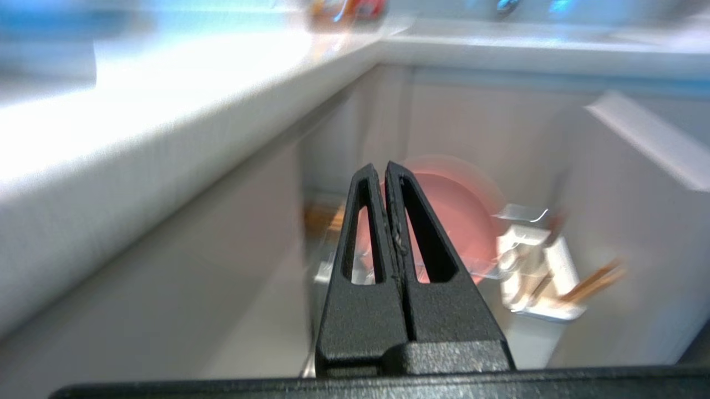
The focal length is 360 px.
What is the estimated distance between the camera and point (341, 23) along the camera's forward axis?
721mm

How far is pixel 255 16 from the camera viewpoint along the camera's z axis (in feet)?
2.078

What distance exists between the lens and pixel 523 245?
54.6cm

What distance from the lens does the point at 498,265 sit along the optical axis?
0.535 meters
